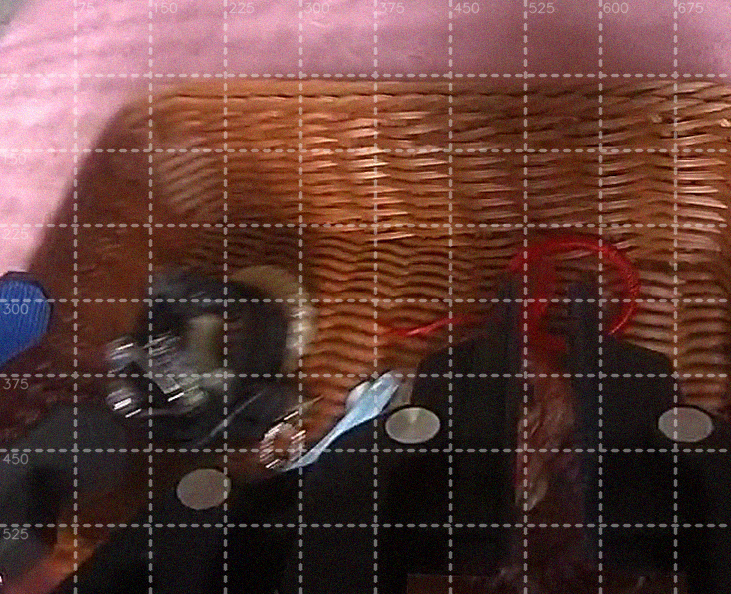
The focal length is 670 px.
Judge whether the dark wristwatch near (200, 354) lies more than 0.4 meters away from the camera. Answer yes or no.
no

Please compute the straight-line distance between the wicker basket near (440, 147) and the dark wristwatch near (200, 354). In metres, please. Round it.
0.11

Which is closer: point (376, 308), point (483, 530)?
point (483, 530)

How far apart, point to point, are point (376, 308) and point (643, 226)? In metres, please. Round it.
0.10

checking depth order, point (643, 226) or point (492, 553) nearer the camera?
point (492, 553)

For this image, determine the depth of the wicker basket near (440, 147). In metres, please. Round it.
0.23

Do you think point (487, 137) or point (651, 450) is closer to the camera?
point (651, 450)

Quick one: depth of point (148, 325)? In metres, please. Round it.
0.24

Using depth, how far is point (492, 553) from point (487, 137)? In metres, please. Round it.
0.17

